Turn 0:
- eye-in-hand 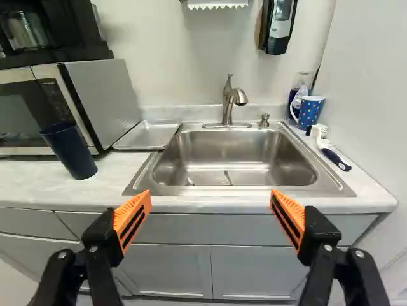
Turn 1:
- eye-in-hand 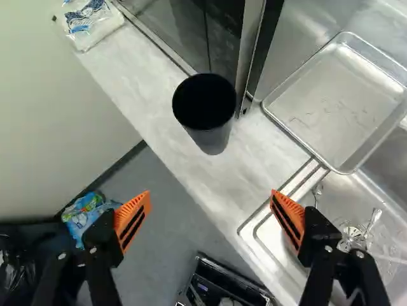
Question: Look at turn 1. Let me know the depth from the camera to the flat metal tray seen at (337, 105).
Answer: It's 35.4 centimeters away.

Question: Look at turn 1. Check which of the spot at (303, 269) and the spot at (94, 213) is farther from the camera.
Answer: Probably the spot at (94, 213).

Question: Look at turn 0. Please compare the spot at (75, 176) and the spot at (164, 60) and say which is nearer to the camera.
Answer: The spot at (75, 176) is closer to the camera.

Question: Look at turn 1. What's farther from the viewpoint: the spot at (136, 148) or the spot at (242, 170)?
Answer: The spot at (136, 148), it's more distant.

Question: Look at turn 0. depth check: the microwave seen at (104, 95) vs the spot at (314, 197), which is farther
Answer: The microwave seen at (104, 95) is deeper.

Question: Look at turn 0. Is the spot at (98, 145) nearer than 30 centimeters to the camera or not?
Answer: no

